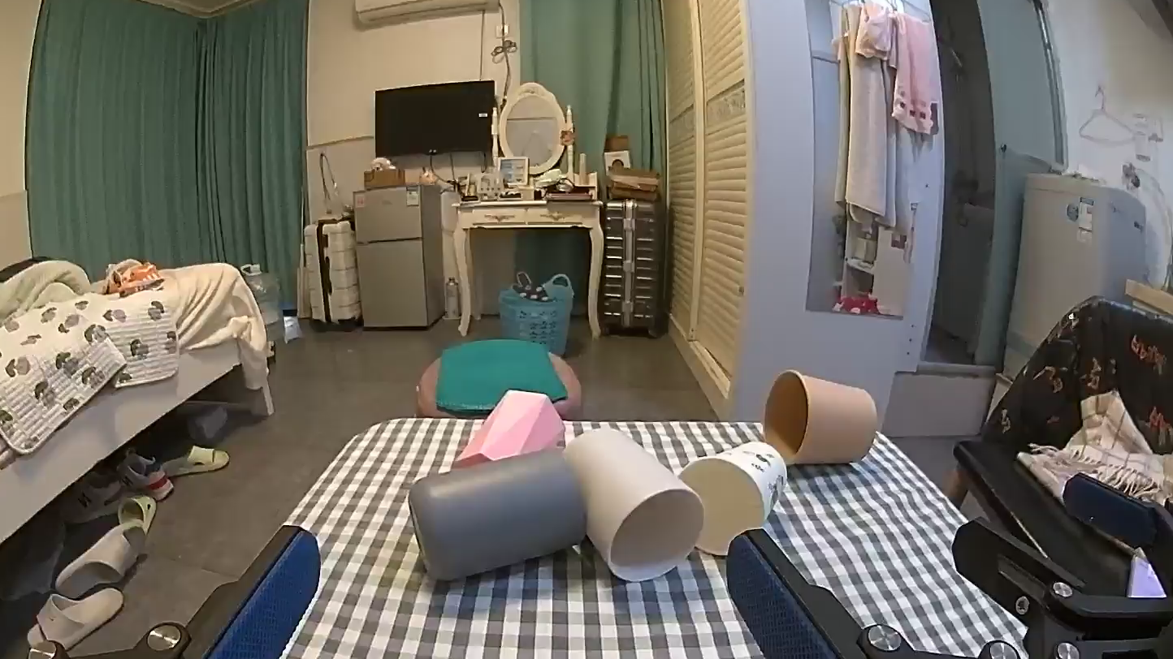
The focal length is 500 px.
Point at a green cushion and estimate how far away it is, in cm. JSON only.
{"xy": [478, 371], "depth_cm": 80.6}
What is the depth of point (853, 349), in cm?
134.1
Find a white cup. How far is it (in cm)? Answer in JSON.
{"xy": [645, 521], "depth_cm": 28.7}
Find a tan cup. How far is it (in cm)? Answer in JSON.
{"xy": [816, 422], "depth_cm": 37.3}
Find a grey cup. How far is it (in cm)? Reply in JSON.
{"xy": [500, 514], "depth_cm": 29.6}
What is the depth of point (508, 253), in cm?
276.0
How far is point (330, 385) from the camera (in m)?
2.04
